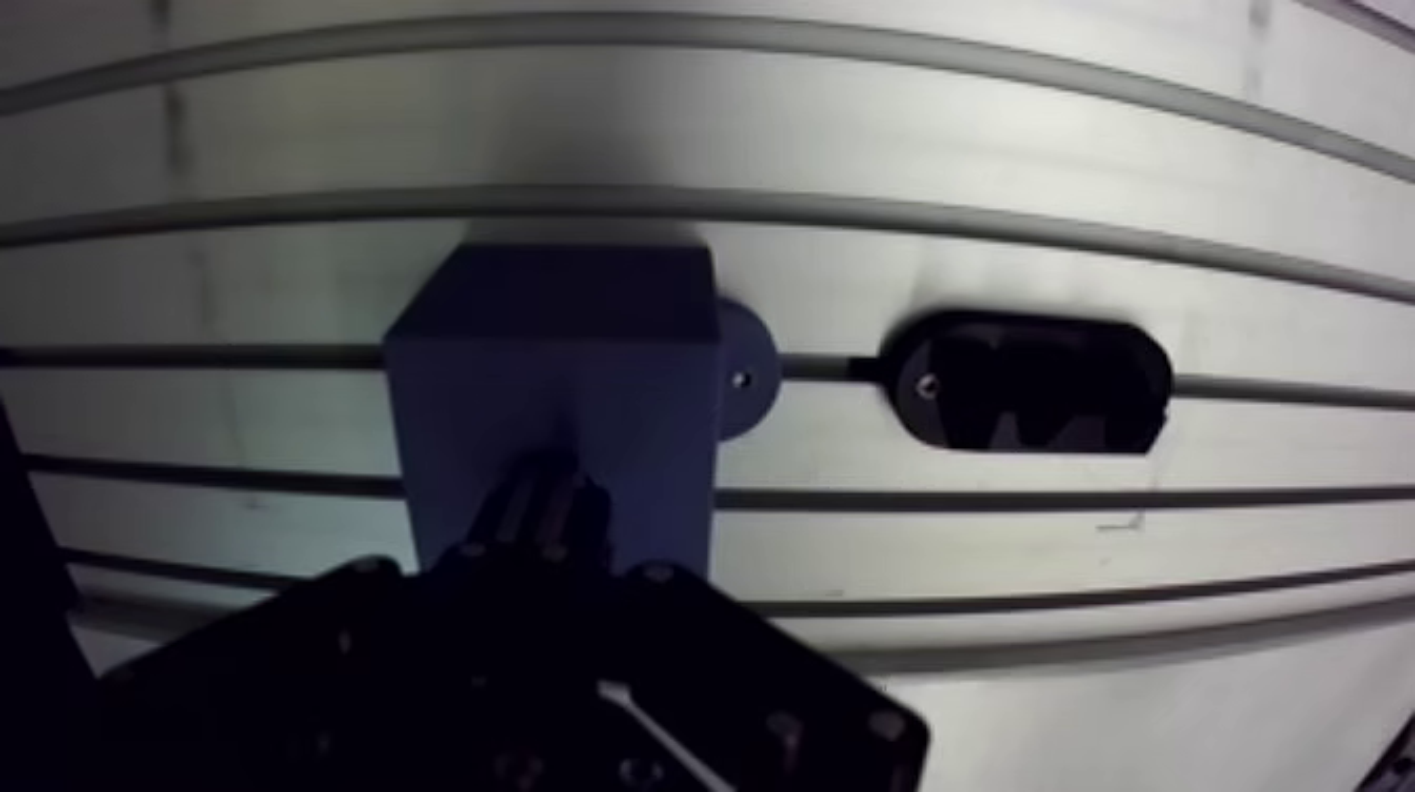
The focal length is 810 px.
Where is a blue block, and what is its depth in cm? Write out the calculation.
Location: (552, 348)
Opposite edges: (393, 403), (717, 410)
Apparent size = √((717 - 393)² + (410 - 403)²) = 324 px
Real size ≈ 7.3 cm
Distance from the camera = focal length × real size / apparent size = 810 × 7.3 / 324 = 18.2 cm
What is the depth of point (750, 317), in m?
0.234
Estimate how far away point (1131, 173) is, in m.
0.219
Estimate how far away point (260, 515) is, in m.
0.272
